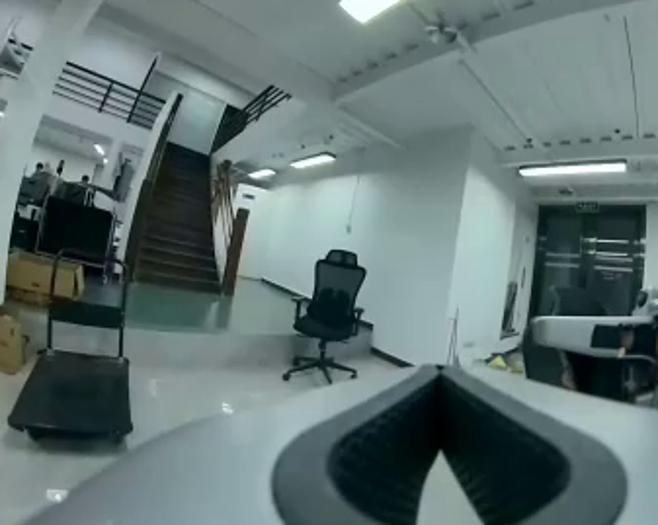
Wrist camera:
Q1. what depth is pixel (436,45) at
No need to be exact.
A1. approx. 173 cm

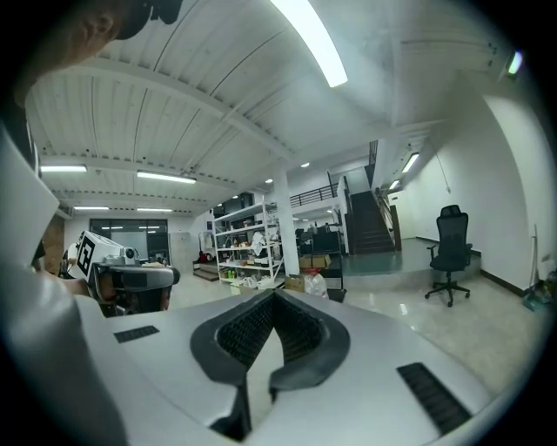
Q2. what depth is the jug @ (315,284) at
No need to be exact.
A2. approx. 149 cm

